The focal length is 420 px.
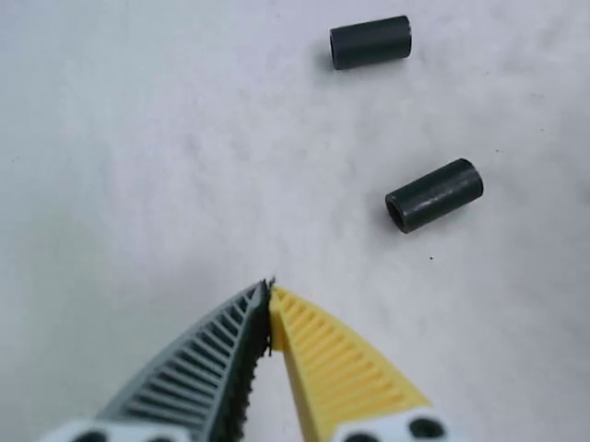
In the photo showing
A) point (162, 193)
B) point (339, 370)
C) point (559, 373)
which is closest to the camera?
point (339, 370)

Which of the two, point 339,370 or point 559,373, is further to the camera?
point 559,373

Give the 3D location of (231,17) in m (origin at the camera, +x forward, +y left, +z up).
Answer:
(0.222, 0.034, 0.109)

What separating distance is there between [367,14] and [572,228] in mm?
136

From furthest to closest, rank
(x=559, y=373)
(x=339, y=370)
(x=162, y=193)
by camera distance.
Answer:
(x=162, y=193)
(x=559, y=373)
(x=339, y=370)

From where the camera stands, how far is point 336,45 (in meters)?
0.189

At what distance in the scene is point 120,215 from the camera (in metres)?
0.199

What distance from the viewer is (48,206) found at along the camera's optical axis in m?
0.209

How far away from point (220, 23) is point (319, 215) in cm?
12.2

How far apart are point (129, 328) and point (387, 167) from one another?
13.4 centimetres

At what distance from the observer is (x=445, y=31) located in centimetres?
19.7

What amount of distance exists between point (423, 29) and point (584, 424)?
177 millimetres

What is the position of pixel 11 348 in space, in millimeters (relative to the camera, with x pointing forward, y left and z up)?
(190, 130, -57)

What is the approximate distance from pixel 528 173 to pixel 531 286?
4.7 centimetres

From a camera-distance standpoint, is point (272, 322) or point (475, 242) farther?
point (475, 242)

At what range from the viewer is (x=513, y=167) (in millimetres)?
175

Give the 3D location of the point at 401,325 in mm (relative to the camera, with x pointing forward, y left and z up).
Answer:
(165, -42, -40)

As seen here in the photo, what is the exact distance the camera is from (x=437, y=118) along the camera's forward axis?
7.33 inches

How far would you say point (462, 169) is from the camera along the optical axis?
0.164 metres

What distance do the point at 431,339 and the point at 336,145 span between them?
0.092 meters

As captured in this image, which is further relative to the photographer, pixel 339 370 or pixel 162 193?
pixel 162 193

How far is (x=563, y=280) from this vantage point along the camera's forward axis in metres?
0.160

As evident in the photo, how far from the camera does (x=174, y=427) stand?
0.077 metres
